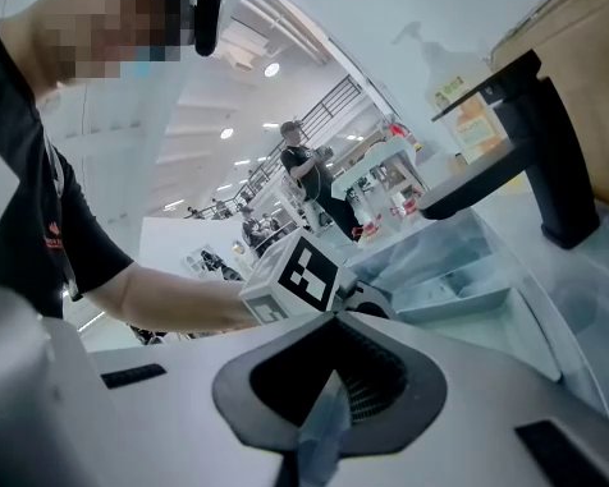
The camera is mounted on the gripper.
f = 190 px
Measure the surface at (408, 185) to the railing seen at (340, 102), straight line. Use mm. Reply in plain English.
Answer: Going straight from the surface at (408, 185) to the railing seen at (340, 102) covers 6046 mm.
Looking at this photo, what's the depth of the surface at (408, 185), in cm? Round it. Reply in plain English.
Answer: Looking through the camera, the surface at (408, 185) is about 121 cm away.
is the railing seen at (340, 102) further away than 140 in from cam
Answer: yes
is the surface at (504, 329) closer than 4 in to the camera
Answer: no
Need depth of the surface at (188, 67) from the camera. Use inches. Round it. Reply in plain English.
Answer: From where the picture was taken, the surface at (188, 67) is about 48 in away.
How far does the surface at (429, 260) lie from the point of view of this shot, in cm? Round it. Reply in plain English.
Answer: The depth of the surface at (429, 260) is 37 cm.
